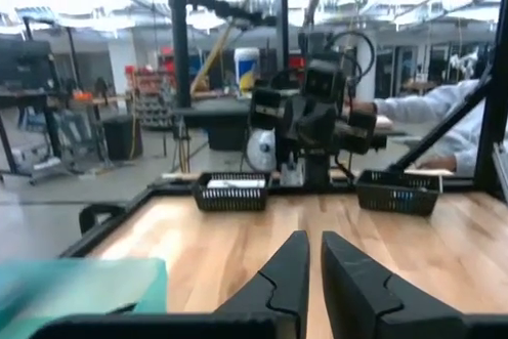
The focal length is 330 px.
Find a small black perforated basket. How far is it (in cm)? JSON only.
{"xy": [398, 193], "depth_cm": 58.9}
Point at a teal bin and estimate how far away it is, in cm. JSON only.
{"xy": [26, 293], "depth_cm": 35.1}
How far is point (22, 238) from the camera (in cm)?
232.5
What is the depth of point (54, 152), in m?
3.626
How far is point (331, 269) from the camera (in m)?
0.086
